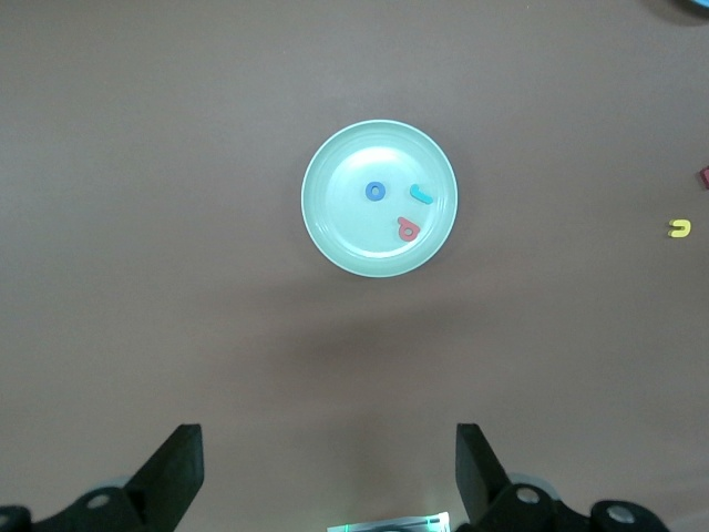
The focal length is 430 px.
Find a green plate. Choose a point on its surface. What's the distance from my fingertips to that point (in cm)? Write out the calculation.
Where the fingertips would meet: pixel (331, 433), depth ≈ 16.4 cm
Green plate: pixel (380, 191), depth ≈ 56.0 cm
Ahead = object depth − fingertip depth = 56.0 − 16.4 = 39.6 cm
Right of the fingertips ≈ 4.0 cm
Down from the fingertips ≈ -16.6 cm
Straight-line distance = √(ahead² + right² + down²) = √(39.6² + 4.0² + (-16.6)²) = 43.1 cm
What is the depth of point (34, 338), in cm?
61.4
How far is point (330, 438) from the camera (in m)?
0.65
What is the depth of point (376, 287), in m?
0.59
